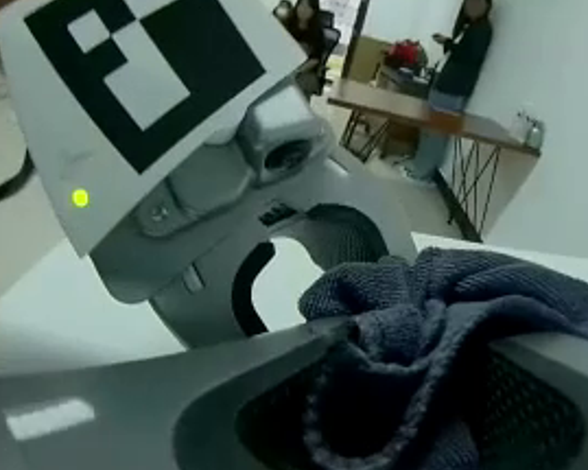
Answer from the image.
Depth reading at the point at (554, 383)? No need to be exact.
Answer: About 6 cm
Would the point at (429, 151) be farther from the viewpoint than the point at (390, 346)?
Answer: Yes
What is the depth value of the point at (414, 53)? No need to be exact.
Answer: About 302 cm
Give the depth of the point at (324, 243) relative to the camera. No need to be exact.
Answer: About 16 cm
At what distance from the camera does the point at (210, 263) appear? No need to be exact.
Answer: About 12 cm
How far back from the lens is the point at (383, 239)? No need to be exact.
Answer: About 14 cm
